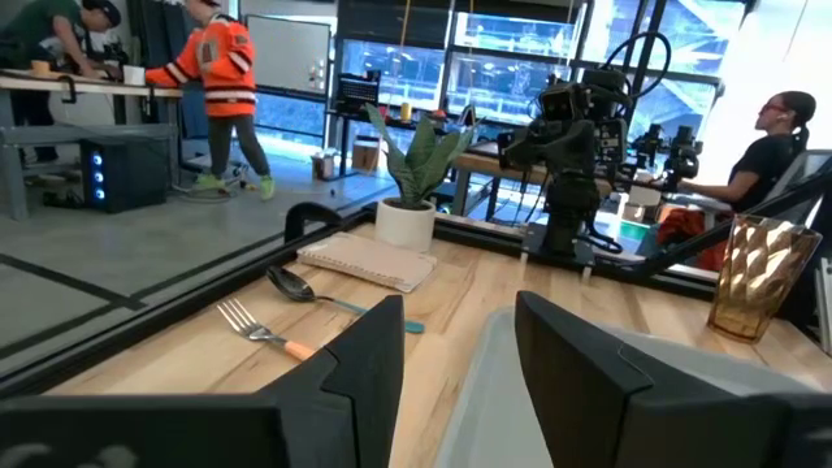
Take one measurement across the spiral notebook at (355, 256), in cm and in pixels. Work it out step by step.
Physical span ≈ 17.8 cm
Endpoints: (311, 244), (426, 276)
Apparent span = sqrt((426 - 311)^2 + (276 - 244)^2) = 119 px
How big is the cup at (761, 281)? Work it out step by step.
Physical span ≈ 16.3 cm
Endpoints: (743, 340), (780, 221)
Apparent span = sqrt((780 - 743)^2 + (340 - 221)^2) = 125 px
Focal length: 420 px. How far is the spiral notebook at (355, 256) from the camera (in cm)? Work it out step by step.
Distance from the camera = focal length * physical span / apparent span = 420 * 17.8 / 119 = 62.8 cm
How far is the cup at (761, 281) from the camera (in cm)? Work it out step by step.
Distance from the camera = focal length * physical span / apparent span = 420 * 16.3 / 125 = 54.8 cm
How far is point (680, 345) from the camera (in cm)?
45.8
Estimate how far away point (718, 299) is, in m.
0.575
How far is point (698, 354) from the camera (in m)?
0.452
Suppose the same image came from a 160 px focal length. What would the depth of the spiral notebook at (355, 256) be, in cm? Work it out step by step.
Distance from the camera = focal length * physical span / apparent span = 160 * 17.8 / 119 = 23.9 cm
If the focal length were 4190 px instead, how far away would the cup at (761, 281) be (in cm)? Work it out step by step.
Distance from the camera = focal length * physical span / apparent span = 4190 * 16.3 / 125 = 546.4 cm
